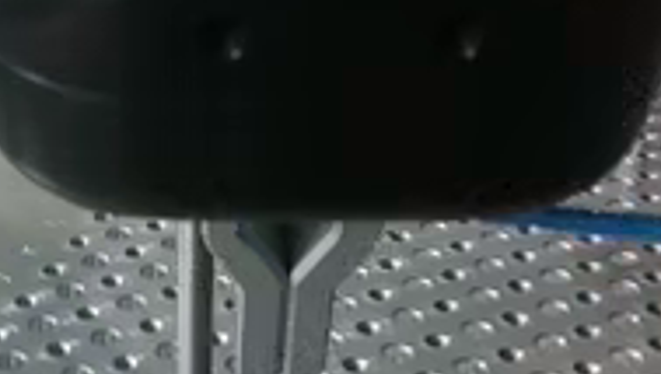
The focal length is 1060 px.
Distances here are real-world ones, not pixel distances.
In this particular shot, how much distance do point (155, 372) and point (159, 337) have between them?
0.017m

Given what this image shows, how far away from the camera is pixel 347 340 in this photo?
0.305 m

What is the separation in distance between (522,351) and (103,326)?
120 millimetres

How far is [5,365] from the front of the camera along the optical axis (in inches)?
11.14

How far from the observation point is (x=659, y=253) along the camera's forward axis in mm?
370

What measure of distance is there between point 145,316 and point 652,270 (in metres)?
0.164

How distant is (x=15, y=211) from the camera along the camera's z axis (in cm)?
36.0

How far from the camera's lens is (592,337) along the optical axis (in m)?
0.320

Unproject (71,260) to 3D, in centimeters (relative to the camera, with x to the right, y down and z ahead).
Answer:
(-8.3, 2.3, 33.4)

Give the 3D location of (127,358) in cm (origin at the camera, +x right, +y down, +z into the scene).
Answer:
(-5.6, 4.7, 28.8)

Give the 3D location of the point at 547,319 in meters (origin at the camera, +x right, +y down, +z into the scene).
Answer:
(0.064, 0.040, 0.324)

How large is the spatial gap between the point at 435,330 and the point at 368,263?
4.1cm

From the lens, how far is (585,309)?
332 mm

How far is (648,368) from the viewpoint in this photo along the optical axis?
0.304 meters

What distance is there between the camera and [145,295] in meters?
0.318

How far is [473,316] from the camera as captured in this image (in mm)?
322
